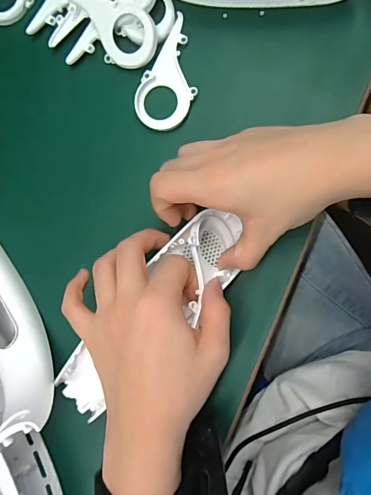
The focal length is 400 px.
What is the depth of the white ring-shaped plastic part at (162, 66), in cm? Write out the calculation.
Endpoints: (183, 16), (135, 112)
True size ≈ 8.7 cm
Size in pixels = √((183 - 135)² + (112 - 16)²) = 107 px
Distance = focal length × true size / size in pixels = 400 × 8.7 / 107 = 32.5 cm
